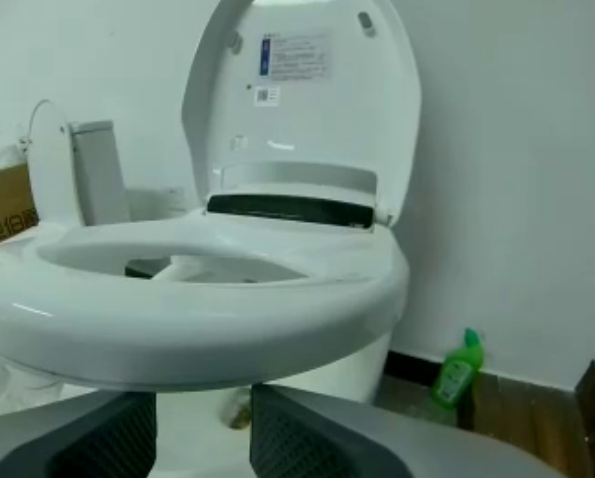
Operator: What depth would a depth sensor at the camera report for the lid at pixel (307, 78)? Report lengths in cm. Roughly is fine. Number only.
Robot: 50
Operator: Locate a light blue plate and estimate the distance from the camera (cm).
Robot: no light blue plate visible
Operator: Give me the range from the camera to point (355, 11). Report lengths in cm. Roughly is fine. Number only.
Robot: 45
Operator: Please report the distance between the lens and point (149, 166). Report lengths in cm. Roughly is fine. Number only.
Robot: 83
